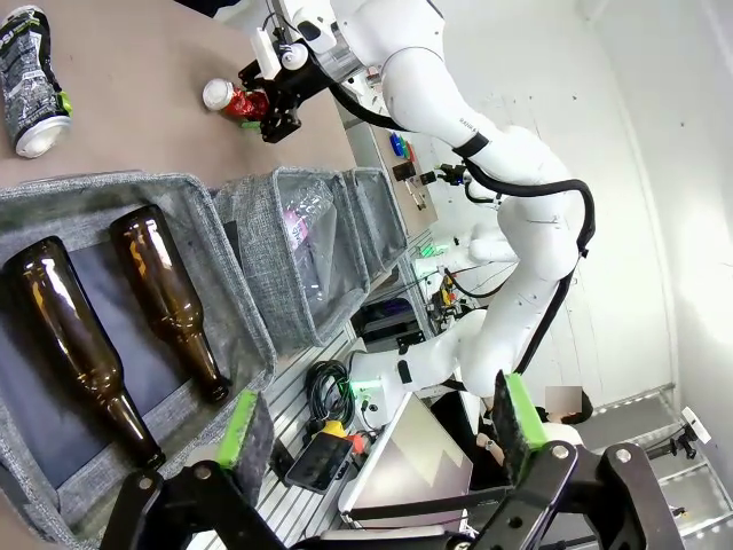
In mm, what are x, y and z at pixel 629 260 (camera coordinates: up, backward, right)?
(188, -3248, 2374)

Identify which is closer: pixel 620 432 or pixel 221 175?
pixel 221 175

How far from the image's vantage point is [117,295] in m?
0.331

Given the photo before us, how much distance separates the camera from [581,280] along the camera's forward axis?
11.302 feet

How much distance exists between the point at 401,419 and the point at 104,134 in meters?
1.029

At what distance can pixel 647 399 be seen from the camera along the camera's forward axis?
358.8 cm

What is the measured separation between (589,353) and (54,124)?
425.2cm

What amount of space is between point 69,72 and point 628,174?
12.432ft

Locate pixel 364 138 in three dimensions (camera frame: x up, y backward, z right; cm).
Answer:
(67.9, -189.1, -1.2)

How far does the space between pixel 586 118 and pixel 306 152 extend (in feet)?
10.213

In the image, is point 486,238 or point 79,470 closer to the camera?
point 79,470

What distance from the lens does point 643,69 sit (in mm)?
2188

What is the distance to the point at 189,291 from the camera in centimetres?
35.9

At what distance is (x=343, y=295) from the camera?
715mm

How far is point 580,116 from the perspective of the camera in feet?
9.802

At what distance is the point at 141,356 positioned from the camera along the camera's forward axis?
0.340 m

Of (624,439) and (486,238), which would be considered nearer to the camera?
(486,238)

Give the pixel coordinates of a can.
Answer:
[29, 79]
